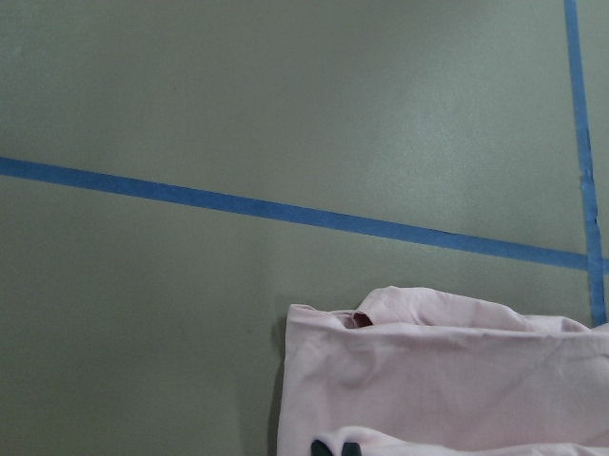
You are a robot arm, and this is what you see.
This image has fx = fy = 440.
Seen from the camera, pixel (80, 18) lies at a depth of 27 cm.
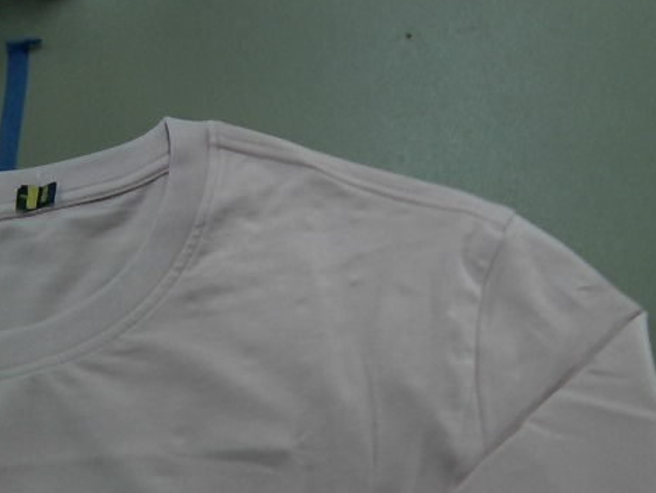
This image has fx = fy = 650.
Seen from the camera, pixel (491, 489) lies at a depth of 22 cm.
